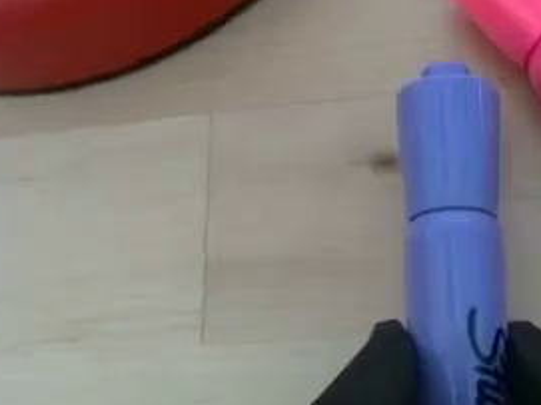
Of the two, the surface at <156, 42> and the surface at <458, 212>, the farther is the surface at <156, 42>.
Of the two, the purple marker at pixel <450, 210> and the surface at <88, 352>, the farther is the surface at <88, 352>.
From the surface at <98, 54> to the purple marker at pixel <450, 210> it is 0.084 m.
The distance from the camera to the surface at <98, 54> comes out to 0.143 m.
A string stretched from the surface at <156, 42> to the surface at <104, 64> would measure 0.012 m.
From where the picture was taken, the surface at <28, 400> is about 0.134 m away.
The distance from the camera to the surface at <104, 64> comes out to 0.145 m.
